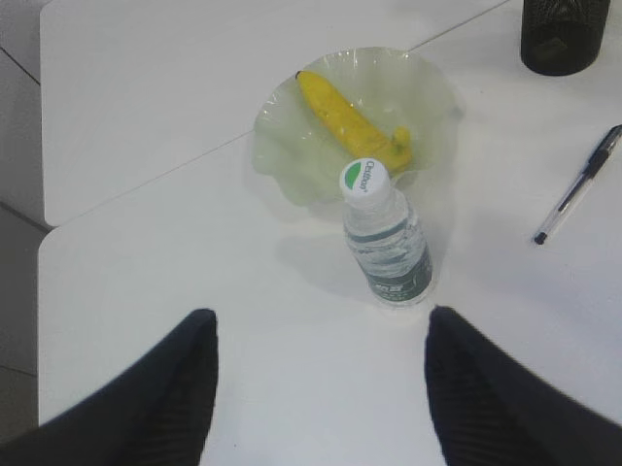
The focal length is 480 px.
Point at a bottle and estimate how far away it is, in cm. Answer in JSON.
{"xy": [385, 240], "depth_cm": 33.9}
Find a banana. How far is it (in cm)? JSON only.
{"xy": [360, 136], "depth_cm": 50.6}
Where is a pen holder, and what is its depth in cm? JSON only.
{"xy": [562, 29], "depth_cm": 47.4}
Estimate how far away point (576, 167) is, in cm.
46.2
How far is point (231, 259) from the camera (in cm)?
52.9
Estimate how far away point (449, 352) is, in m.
0.100
